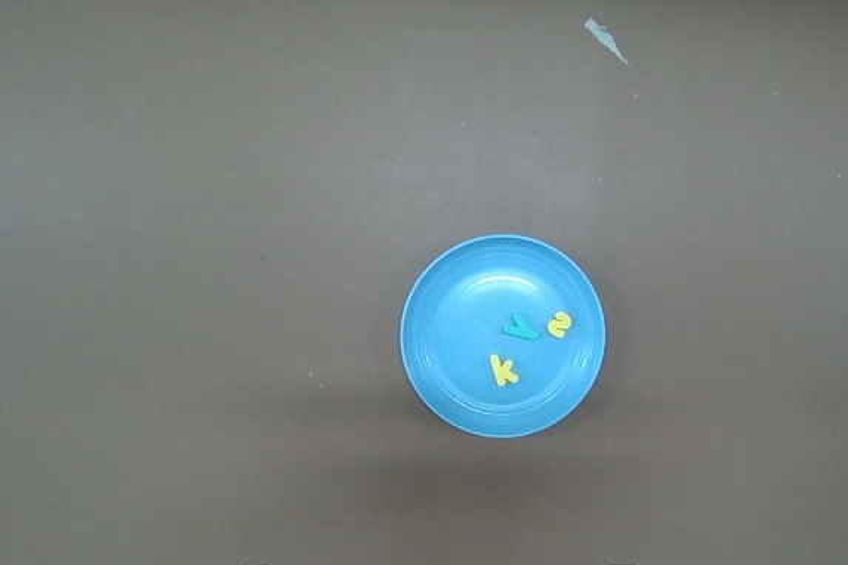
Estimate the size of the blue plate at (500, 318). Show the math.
True size ≈ 19.6 cm
Opposite edges: (401, 336), (604, 336)
Apparent size = 604 − 401 = 203 px
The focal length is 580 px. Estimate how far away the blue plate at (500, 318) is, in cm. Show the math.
Depth = focal length × true size ÷ apparent size = 580 × 19.6 ÷ 203 = 56.0 cm
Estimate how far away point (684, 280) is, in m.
0.57
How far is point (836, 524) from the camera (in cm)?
60.9
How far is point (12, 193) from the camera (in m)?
0.55
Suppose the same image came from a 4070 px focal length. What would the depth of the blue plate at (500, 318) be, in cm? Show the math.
Depth = focal length × true size ÷ apparent size = 4070 × 19.6 ÷ 203 = 393.0 cm
